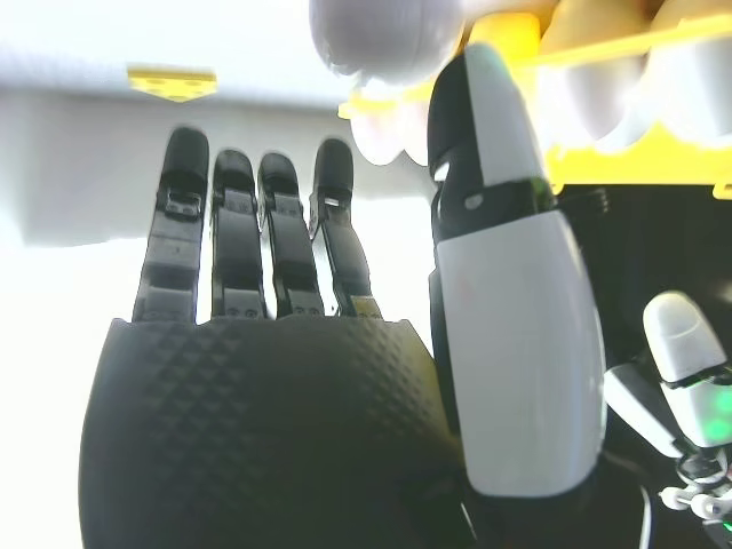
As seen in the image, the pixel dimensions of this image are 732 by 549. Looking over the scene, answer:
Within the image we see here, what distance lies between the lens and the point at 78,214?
323mm

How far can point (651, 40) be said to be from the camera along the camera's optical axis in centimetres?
11.8

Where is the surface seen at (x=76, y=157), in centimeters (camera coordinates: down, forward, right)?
(-11.4, 31.2, -26.2)

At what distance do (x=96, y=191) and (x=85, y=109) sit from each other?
7.1 cm

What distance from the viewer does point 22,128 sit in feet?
0.94

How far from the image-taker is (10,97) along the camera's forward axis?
0.28m

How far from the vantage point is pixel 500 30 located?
0.17 m

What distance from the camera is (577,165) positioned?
0.27m

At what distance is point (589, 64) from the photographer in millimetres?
145

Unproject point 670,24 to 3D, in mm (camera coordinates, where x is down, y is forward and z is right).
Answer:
(-88, 115, 101)

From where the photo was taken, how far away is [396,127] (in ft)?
0.84

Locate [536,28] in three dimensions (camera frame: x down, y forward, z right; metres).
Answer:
(-0.123, 0.167, 0.080)

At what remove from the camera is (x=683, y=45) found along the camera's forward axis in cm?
11.8
